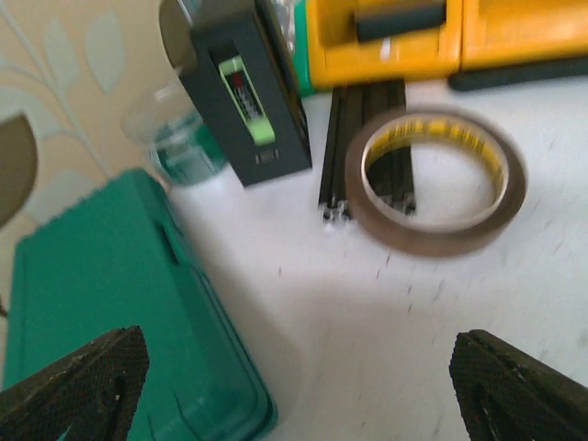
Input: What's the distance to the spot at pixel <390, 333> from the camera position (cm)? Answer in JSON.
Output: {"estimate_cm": 18.4}
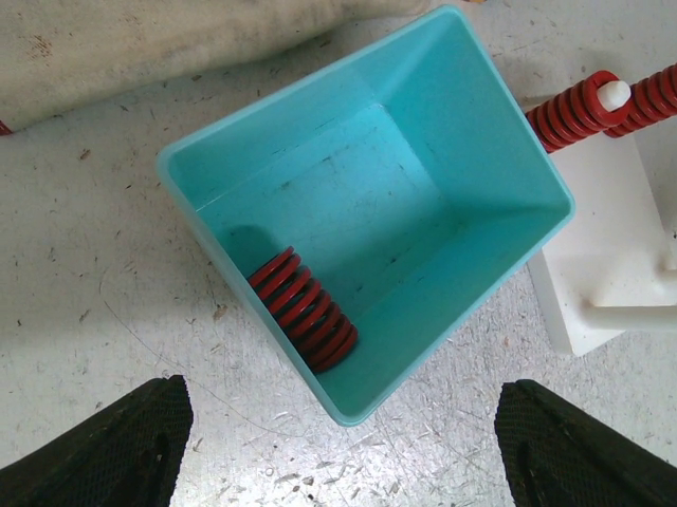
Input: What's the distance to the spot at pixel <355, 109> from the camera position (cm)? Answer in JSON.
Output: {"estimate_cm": 22.3}
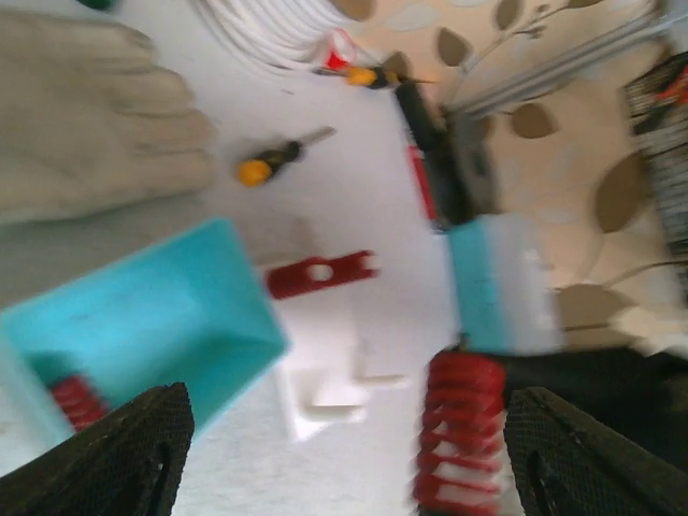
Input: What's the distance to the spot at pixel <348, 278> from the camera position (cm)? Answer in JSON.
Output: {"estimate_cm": 42.1}
